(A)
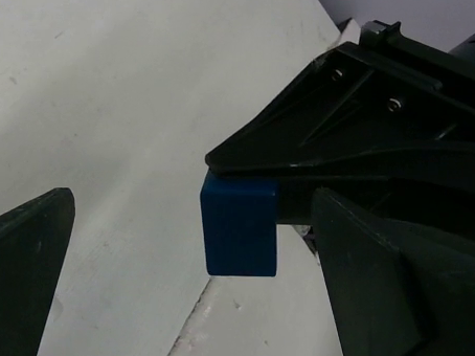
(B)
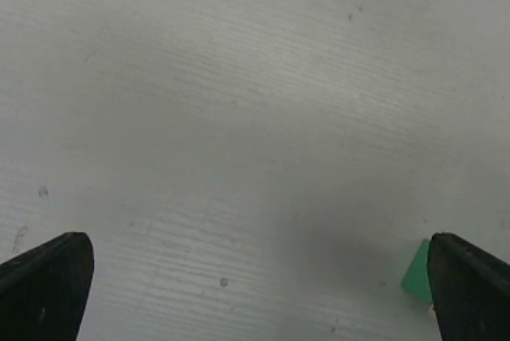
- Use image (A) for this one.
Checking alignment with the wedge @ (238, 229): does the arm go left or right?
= right
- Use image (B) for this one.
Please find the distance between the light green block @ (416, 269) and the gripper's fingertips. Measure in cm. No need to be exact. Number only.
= 17
